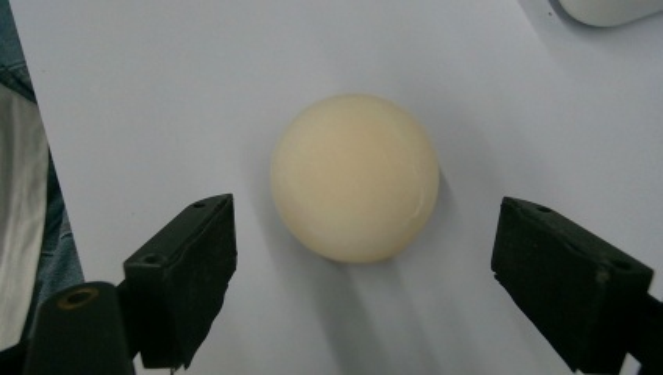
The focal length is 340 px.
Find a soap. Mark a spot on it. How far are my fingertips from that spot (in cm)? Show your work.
Where the fingertips would meet: pixel (357, 207), depth ≈ 11.2 cm
Soap: pixel (355, 177), depth ≈ 12.9 cm
Ahead = object depth − fingertip depth = 12.9 − 11.2 = 1.7 cm
Right of the fingertips ≈ 0.1 cm
Down from the fingertips ≈ -1.0 cm
Total distance = √(ahead² + right² + down²) = √(1.7² + 0.1² + (-1.0)²) = 2.0 cm
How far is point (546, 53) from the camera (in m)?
0.174
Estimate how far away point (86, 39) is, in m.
0.174
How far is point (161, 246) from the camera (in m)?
0.068
